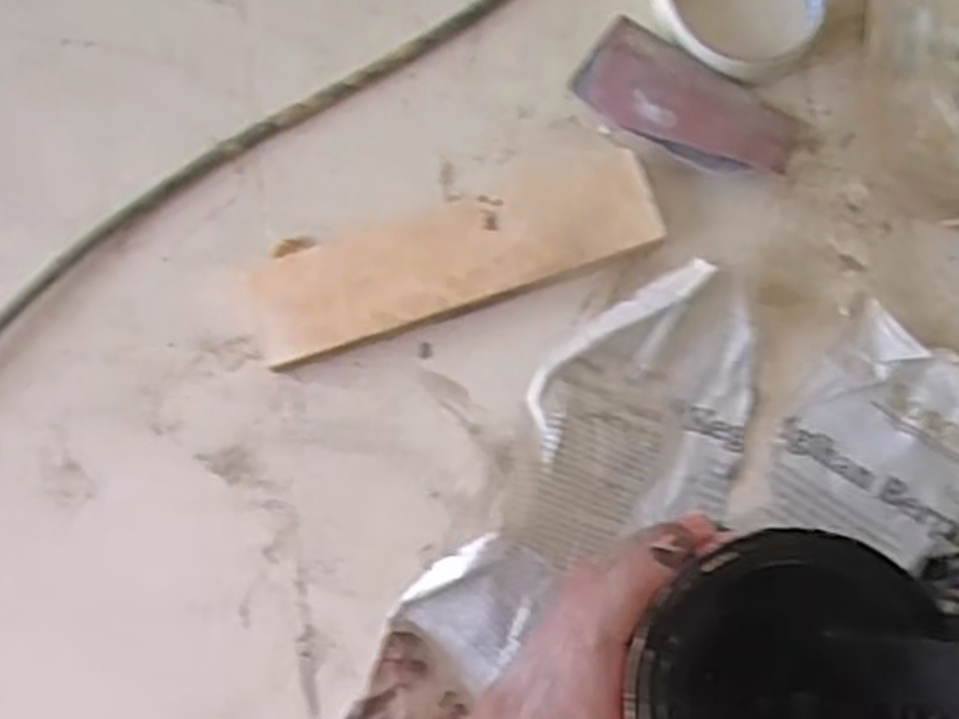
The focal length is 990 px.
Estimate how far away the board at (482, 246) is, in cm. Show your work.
Edge pixels: (255, 324), (650, 184)
True size ≈ 19.4 cm
Size in pixels = √((650 - 255)² + (324 - 184)²) = 419 px
Depth = focal length · true size / size in pixels = 990 · 19.4 / 419 = 45.8 cm
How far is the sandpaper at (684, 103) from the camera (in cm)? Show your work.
Edge pixels: (589, 51), (786, 168)
True size ≈ 10.9 cm
Size in pixels = √((786 - 589)² + (168 - 51)²) = 229 px
Depth = focal length · true size / size in pixels = 990 · 10.9 / 229 = 47.1 cm
